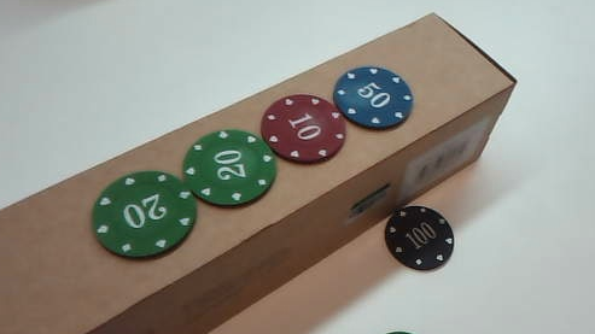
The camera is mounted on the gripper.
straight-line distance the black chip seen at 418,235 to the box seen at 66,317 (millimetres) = 175
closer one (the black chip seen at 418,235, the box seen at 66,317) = box
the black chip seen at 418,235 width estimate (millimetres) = 38
